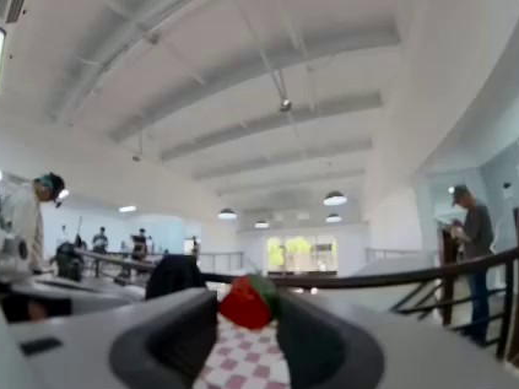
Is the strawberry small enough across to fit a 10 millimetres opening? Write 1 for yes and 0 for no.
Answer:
0
